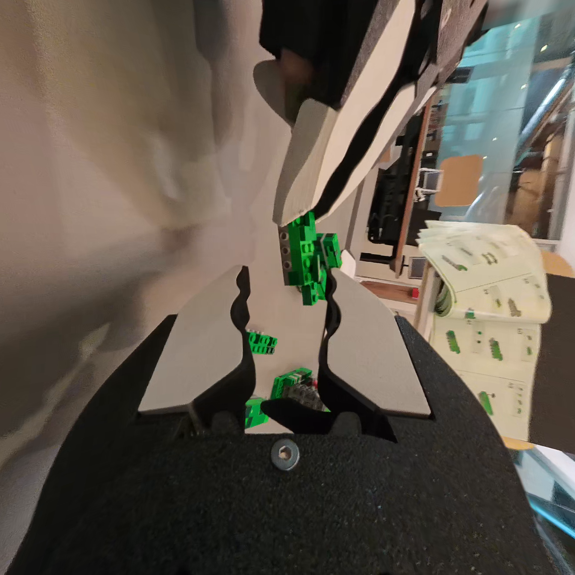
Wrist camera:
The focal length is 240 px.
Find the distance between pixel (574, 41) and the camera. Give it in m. 3.16 m
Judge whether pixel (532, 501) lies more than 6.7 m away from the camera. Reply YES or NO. NO
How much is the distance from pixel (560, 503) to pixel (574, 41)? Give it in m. 5.51 m
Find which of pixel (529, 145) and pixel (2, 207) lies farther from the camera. pixel (529, 145)
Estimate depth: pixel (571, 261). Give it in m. 2.87 m
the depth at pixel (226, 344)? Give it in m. 0.08 m
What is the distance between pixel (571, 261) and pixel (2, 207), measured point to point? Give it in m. 4.45 m
